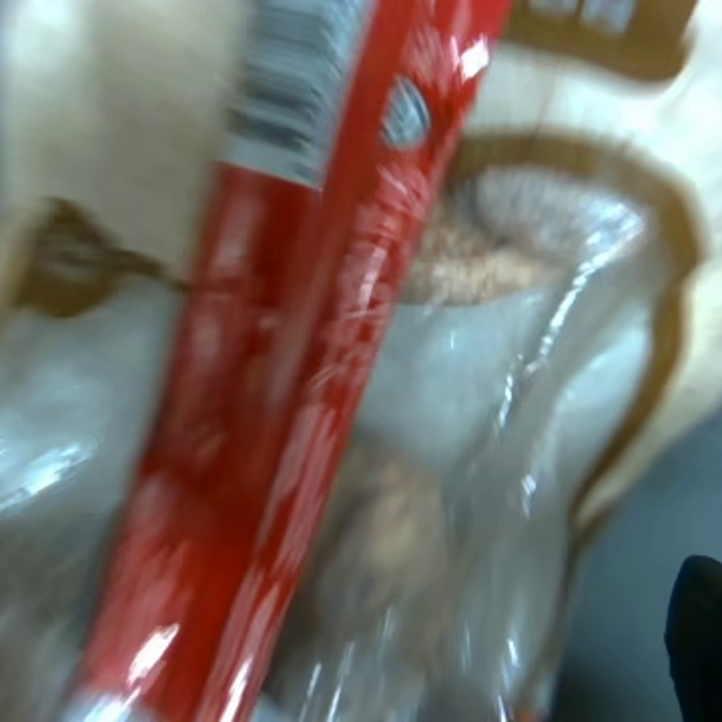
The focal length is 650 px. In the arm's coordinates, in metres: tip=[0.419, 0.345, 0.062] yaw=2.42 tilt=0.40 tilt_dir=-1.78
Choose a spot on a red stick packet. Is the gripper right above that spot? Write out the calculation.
Red stick packet: pixel (362, 67)
Where the gripper would land: (324, 555)
Gap right in the image ≈ 0.006 m
Gap up in the image ≈ 0.073 m
Image right, in the arm's axes = (cos(yaw), sin(yaw)) = (cos(2.42), sin(2.42)) = (-0.751, 0.661)
Image up, in the arm's axes = (-sin(yaw), cos(yaw)) = (-0.661, -0.751)
Move = gap right × image right + gap up × image up = 0.006 × (-0.751, 0.661) + 0.073 × (-0.661, -0.751) = (-0.053, -0.051) m
New position = tip + move = (0.419, 0.345) + (-0.053, -0.051) = (0.366, 0.294) m
Distance to move = √((-0.053)² + (-0.051)²) = 0.074 m
Lined up (within 0.02 m)? 0.074 ≥ 0.02, so no
